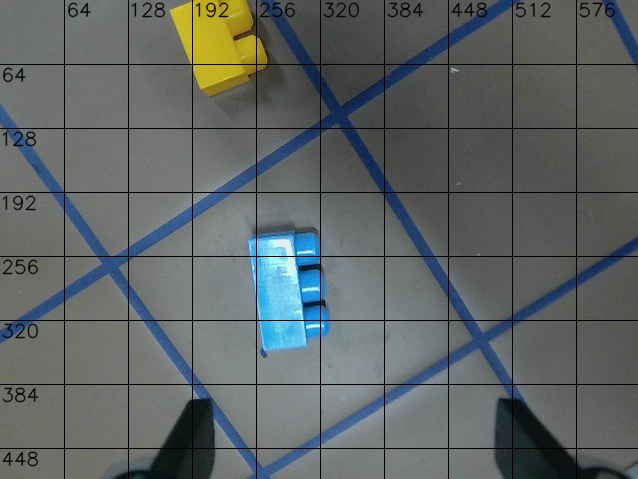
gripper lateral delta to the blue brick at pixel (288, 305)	left 4.1 centimetres
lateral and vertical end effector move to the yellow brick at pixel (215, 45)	left 9.5 centimetres and up 18.4 centimetres
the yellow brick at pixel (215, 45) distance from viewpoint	35.3 centimetres
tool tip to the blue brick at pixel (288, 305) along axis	21.9 centimetres
